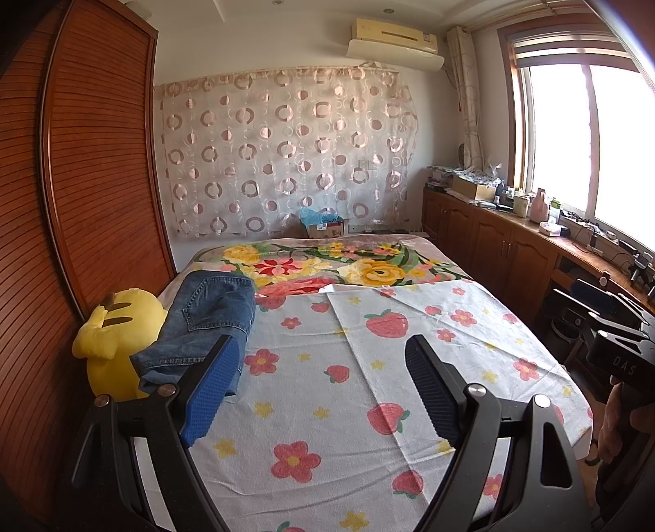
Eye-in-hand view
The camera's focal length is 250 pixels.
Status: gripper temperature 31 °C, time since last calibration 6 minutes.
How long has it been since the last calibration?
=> 6 minutes
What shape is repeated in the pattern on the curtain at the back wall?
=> Circles and rings
The bed near 327,388 vs the spot at 495,201: is the first one farther from the camera?
=> No.
How far is the bed near 327,388 from the spot at 369,293? Answer in millimetres. Leave out the unit.
=> 246
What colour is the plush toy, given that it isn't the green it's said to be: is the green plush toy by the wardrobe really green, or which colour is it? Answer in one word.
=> Yellow
Quick one: the yellow plush near 112,339 or the spot at 301,268, which is farther out from the camera?
=> spot at 301,268
What depth would a depth sensor at the camera report for the strawberry sheet near 382,344? Answer in millimetres. Leave out the unit.
=> 373
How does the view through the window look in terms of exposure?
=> It is overexposed and looks almost completely white.
